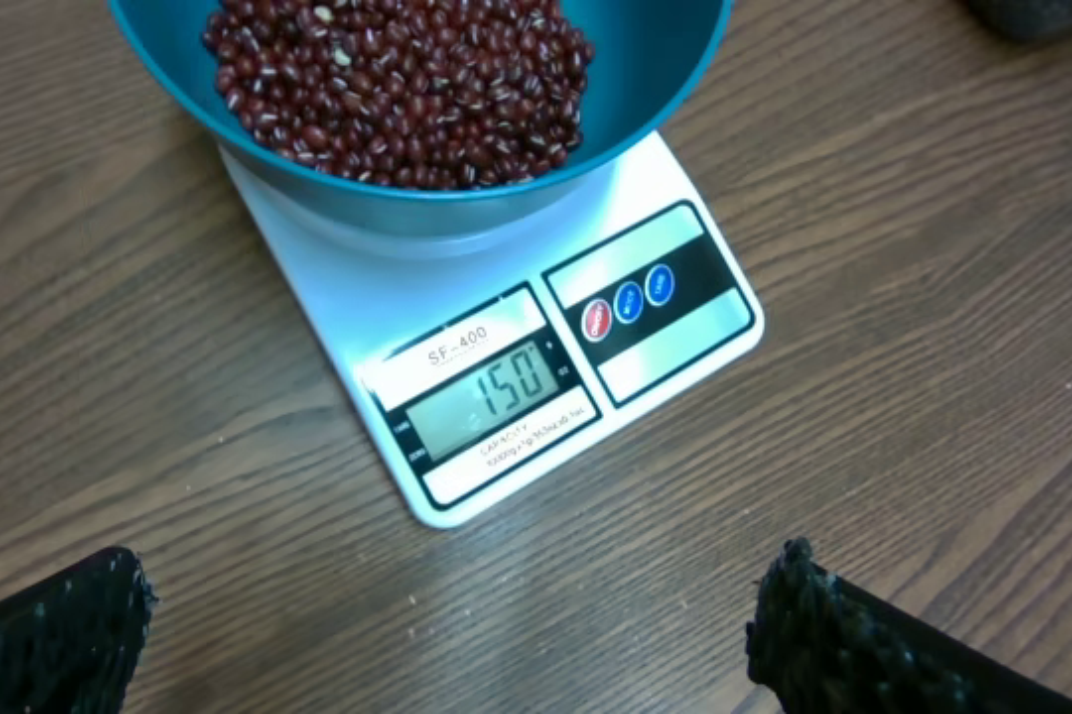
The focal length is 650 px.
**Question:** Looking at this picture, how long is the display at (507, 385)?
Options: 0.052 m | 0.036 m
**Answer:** 0.052 m

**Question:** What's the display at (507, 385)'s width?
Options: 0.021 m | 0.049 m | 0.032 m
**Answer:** 0.021 m

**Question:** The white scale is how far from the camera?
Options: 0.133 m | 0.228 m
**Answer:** 0.228 m

